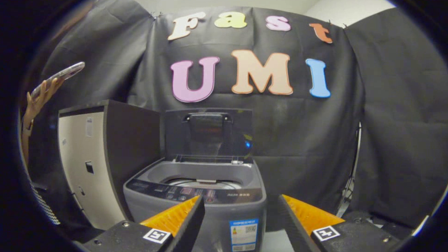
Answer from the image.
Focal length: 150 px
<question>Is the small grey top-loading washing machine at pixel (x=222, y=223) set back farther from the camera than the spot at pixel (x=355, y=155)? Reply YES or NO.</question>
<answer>NO</answer>
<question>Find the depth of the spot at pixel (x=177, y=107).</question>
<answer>The image puts the spot at pixel (x=177, y=107) at a depth of 84.2 cm.</answer>
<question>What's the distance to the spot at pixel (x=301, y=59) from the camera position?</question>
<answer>The distance between the lens and the spot at pixel (x=301, y=59) is 76.8 cm.</answer>
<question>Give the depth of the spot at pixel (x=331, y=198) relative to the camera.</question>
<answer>The spot at pixel (x=331, y=198) is at a depth of 76.6 cm.</answer>
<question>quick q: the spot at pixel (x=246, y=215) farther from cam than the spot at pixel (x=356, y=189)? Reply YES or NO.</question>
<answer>NO</answer>
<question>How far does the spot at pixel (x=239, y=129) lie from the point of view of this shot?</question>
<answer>The depth of the spot at pixel (x=239, y=129) is 57.4 cm.</answer>
